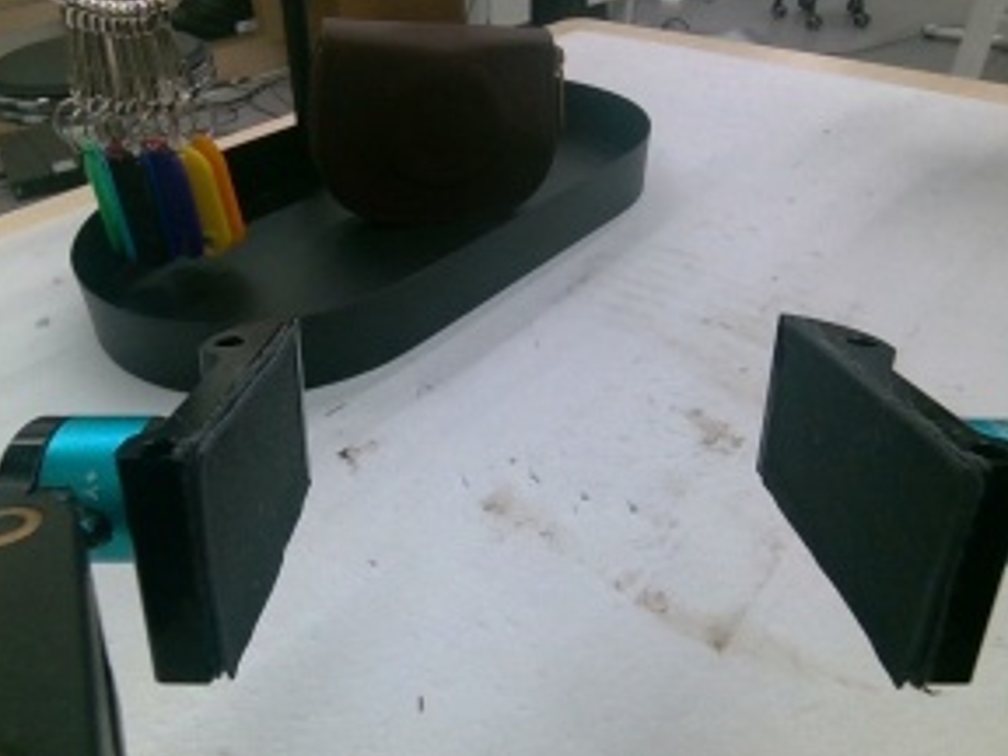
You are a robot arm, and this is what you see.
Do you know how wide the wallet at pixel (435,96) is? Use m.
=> About 0.107 meters.
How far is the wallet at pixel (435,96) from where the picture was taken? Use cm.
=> About 31.3 centimeters.
